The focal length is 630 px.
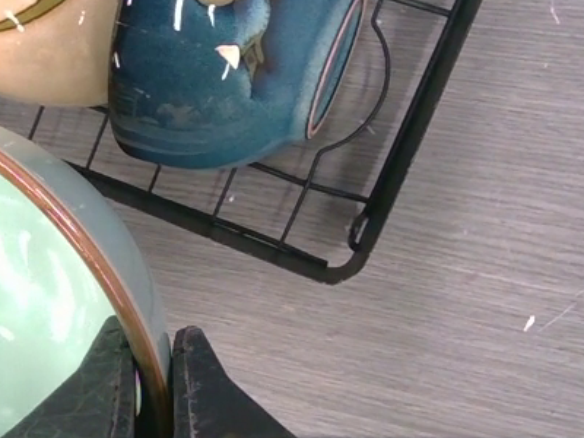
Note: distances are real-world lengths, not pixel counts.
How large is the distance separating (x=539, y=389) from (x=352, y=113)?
0.164 metres

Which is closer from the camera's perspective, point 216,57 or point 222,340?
point 216,57

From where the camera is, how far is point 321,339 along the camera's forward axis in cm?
33.6

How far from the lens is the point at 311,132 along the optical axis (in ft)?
0.823

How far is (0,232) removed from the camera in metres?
0.144

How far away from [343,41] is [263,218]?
0.119 metres

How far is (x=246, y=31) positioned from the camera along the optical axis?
208 mm

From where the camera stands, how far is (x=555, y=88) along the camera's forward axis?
32.5 cm

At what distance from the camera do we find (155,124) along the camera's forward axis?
0.225 meters

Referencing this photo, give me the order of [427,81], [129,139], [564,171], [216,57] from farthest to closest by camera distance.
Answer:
[564,171] → [427,81] → [129,139] → [216,57]

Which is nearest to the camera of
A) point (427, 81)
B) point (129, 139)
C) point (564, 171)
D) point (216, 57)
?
point (216, 57)

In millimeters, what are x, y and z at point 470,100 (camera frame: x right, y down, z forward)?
(83, -56, 327)

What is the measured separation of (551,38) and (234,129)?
0.175 meters

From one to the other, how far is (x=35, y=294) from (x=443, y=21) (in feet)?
0.815

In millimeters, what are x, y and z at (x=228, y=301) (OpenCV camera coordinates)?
(-35, 44, 338)

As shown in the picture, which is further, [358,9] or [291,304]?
[291,304]

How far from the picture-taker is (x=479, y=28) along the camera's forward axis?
1.066ft

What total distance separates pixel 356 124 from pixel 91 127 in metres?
0.141

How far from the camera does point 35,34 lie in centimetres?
22.6

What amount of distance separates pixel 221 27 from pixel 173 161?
59 millimetres

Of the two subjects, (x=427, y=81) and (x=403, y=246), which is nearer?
(x=427, y=81)

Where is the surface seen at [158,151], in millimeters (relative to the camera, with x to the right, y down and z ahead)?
(-51, -26, 239)

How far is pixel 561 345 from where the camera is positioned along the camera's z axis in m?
0.330
